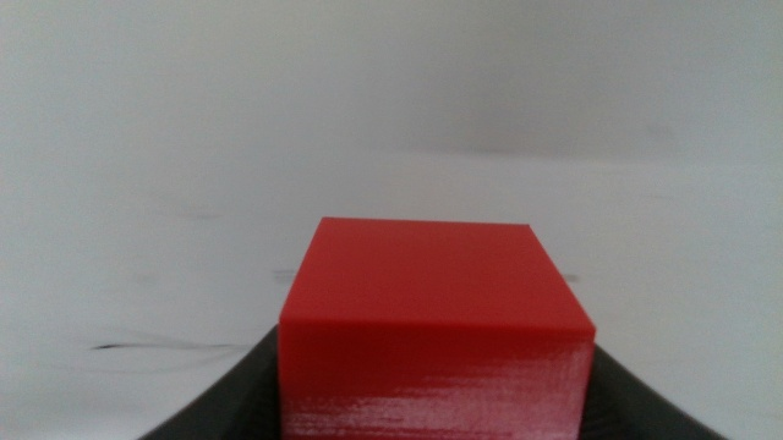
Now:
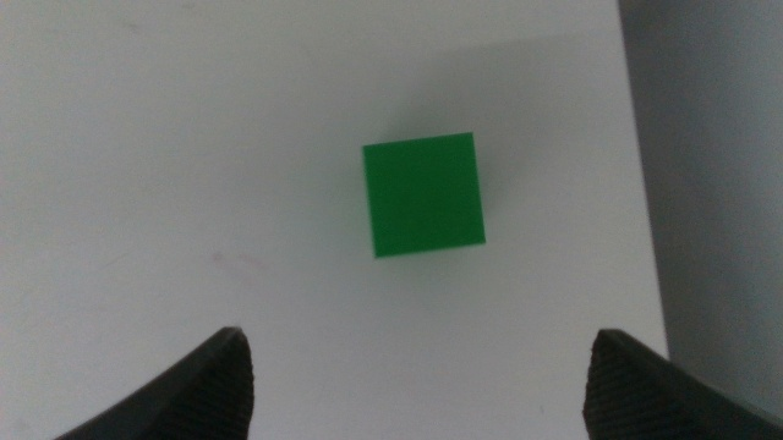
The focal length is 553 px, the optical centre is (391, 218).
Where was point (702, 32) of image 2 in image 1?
out of view
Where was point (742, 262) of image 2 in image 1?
out of view
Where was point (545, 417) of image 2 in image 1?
out of view
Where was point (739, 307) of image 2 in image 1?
out of view
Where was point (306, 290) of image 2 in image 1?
out of view
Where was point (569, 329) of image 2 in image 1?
out of view
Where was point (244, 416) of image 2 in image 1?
on the gripper
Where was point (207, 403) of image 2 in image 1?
on the gripper
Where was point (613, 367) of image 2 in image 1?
on the gripper
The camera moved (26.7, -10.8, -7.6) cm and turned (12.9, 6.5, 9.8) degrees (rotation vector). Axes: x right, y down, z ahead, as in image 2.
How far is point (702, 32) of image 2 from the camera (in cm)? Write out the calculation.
In image 1: out of view, so can't triangulate
Depth by eye ≈ 43.6 cm
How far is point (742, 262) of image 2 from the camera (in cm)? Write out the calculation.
In image 1: out of view, so can't triangulate
Depth by eye ≈ 42.4 cm
